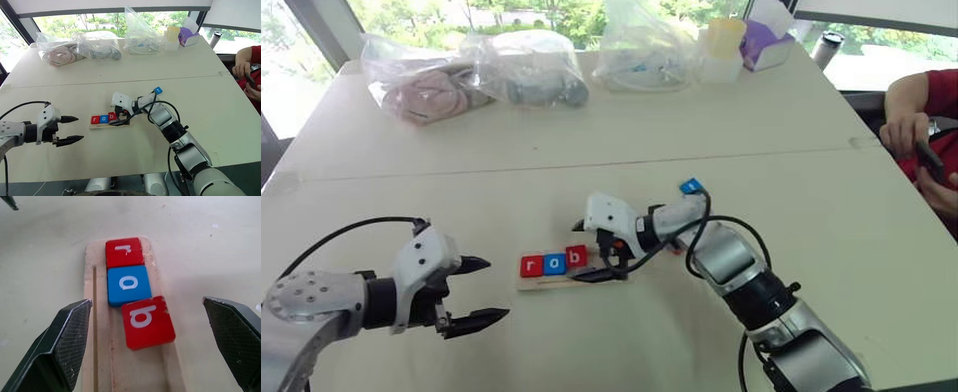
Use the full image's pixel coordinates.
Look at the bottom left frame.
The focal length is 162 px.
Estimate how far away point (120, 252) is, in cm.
14.0
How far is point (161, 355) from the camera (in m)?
0.099
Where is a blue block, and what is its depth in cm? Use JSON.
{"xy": [128, 283], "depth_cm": 12.3}
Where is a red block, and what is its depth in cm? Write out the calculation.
Position in the image: (147, 321)
Edge pixels: (124, 328), (170, 317)
Size in the image = sqrt((170 - 124)^2 + (328 - 317)^2) = 47 px
Actual size ≈ 3.0 cm
Depth = focal length * actual size / size in the image = 162 * 3.0 / 47 = 10.3 cm
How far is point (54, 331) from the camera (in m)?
0.064
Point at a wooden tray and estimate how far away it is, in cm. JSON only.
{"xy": [98, 330], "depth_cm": 10.8}
